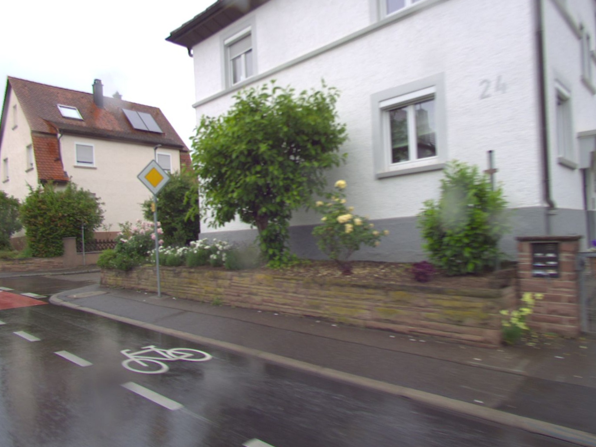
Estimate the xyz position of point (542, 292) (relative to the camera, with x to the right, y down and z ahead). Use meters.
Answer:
(3.05, 0.84, 5.42)

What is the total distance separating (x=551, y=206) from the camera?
22.0ft

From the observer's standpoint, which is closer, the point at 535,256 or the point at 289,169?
the point at 535,256

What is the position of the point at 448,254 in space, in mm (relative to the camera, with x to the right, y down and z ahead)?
(2637, 534, 7620)

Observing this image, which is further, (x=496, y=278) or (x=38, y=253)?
(x=38, y=253)

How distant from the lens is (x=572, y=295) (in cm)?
520

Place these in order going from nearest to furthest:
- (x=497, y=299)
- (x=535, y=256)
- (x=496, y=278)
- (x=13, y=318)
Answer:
(x=497, y=299) < (x=496, y=278) < (x=535, y=256) < (x=13, y=318)

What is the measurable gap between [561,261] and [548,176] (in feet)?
6.46

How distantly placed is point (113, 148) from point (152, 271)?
17969 mm

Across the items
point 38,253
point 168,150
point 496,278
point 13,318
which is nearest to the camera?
point 496,278

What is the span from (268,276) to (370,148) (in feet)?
10.7

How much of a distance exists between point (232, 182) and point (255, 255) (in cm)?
156

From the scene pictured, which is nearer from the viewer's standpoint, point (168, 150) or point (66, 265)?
point (66, 265)

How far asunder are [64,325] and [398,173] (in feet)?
59.1

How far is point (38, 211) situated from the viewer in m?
19.7

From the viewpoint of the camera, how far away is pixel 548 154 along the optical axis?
6809mm

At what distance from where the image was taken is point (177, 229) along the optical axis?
1210cm

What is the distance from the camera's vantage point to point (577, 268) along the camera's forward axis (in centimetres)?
520

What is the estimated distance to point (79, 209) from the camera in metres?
20.4

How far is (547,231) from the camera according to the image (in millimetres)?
6663

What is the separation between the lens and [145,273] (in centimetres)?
1057

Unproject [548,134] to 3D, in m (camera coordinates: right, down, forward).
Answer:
(4.17, -1.43, 7.27)

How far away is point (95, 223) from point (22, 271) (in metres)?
3.80
